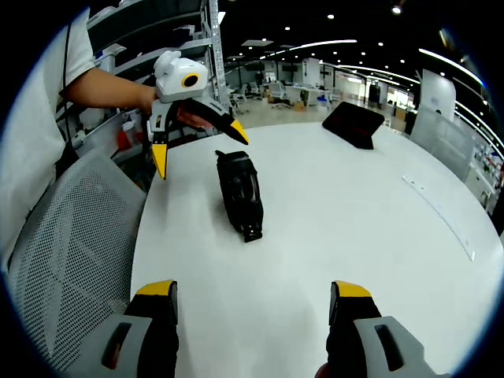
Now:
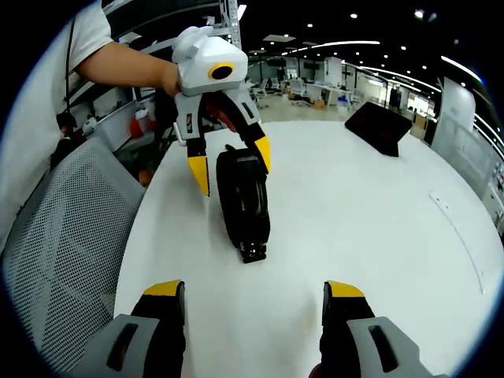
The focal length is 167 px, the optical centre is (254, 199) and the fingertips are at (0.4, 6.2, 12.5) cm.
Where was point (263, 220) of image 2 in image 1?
[257, 205]
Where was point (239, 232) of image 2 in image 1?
[240, 217]
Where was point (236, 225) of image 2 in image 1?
[236, 211]
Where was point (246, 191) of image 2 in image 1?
[244, 183]
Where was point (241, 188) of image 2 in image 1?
[241, 179]
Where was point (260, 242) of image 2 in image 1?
[256, 224]
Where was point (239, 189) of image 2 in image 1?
[240, 179]
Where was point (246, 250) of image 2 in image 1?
[246, 231]
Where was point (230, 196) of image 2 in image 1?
[229, 187]
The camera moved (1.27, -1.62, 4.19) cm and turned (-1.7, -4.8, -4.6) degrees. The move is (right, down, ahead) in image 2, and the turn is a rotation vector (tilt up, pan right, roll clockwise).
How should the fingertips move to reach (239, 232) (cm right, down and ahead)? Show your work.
In image 1: (240, 217)
Lens distortion: small
Corrected for the turn = (240, 217) rotated by (1.7, 4.8, 4.6) degrees = (253, 211)
Disparity in y = 211 - 232 = -21 px
Pixels from centre = 211 - 199 = 12 px
Depth = (focal length * move down - pixels from centre * move ahead) / disparity = (167 * (-1.62) - 12 * 4.19) / (-21) = (-270.54 - 50.28) / (-21) = -320.82 / (-21) = 15.3 cm
Right of the camera = (x - centre x) * depth / focal length = (239 - 254) * 15.3 / 167 = -1.4 cm
Down from the camera = (y - centre y) * depth / focal length = (232 - 199) * 15.3 / 167 = 3.0 cm
Offset = (right, down, depth) - fingertips = (-1.4, 3.0, 15.3) - (0.4, 6.2, 12.5) = (-1.8, -3.2, 2.8) cm
Would closing now pinch that exact spot? no
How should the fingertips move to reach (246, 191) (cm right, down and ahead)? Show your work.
In image 1: (244, 183)
Lens distortion: small
Corrected for the turn = (244, 183) rotated by (1.7, 4.8, 4.6) degrees = (259, 178)
Disparity in x = 259 - 246 = 13 px
Pixels from centre = 259 - 254 = 5 px
Depth = (focal length * move right - pixels from centre * move ahead) / disparity = (167 * 1.27 - 5 * 4.19) / 13 = (212.09 - 20.95) / 13 = 191.14 / 13 = 14.7 cm
Right of the camera = (x - centre x) * depth / focal length = (246 - 254) * 14.7 / 167 = -0.7 cm
Down from the camera = (y - centre y) * depth / focal length = (191 - 199) * 14.7 / 167 = -0.7 cm
Offset = (right, down, depth) - fingertips = (-0.7, -0.7, 14.7) - (0.4, 6.2, 12.5) = (-1.1, -6.9, 2.2) cm
Would closing now pinch that exact spot? no
